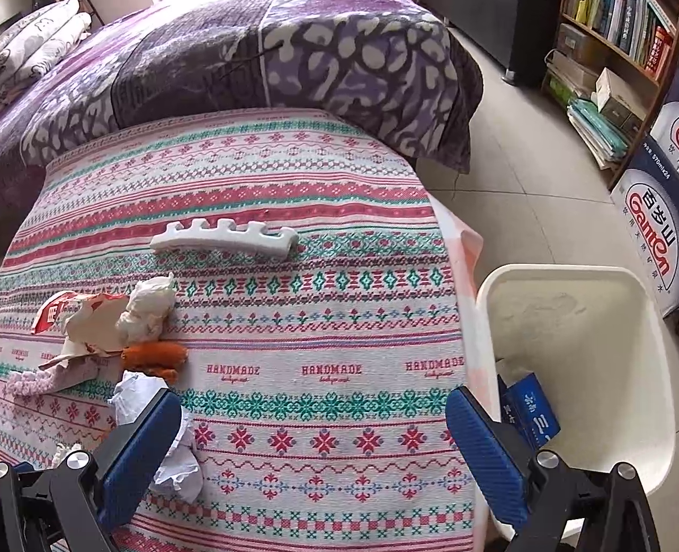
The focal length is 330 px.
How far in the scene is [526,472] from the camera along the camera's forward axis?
62 mm

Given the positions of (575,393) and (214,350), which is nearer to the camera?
(214,350)

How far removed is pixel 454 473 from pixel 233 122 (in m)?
0.438

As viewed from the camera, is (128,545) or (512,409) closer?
(128,545)

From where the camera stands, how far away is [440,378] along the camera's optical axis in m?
0.206

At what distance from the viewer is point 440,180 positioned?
26.19 inches

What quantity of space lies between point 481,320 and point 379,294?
3.15 inches

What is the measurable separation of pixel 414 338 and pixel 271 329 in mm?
103

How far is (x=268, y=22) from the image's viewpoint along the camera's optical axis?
37.6 centimetres

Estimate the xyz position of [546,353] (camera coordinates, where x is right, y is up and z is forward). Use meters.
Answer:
(0.301, -0.103, 0.394)

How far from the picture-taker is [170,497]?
0.555ft

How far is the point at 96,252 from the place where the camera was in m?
0.282

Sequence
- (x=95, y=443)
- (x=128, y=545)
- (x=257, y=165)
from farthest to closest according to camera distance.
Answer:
(x=257, y=165)
(x=95, y=443)
(x=128, y=545)

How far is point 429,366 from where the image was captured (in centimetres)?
21.2

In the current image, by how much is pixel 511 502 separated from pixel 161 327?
0.246 meters

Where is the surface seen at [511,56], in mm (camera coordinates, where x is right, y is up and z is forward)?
(601, 761, 815)

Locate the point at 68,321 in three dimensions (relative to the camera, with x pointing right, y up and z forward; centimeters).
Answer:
(-20.8, -3.1, 18.6)

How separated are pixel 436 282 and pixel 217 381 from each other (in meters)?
0.178

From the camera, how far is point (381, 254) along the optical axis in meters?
0.255

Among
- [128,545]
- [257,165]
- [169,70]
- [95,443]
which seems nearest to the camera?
[128,545]

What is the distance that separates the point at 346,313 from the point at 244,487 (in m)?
0.142

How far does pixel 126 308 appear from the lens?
0.693 feet

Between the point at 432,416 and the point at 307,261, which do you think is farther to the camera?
the point at 307,261
